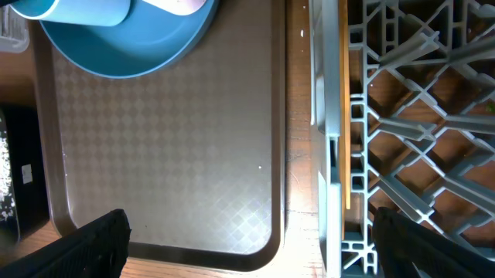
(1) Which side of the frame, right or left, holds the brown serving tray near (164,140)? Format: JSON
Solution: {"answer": "left"}
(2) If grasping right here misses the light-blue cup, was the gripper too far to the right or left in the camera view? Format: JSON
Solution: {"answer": "right"}
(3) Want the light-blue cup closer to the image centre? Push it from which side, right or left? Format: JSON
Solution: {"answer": "left"}
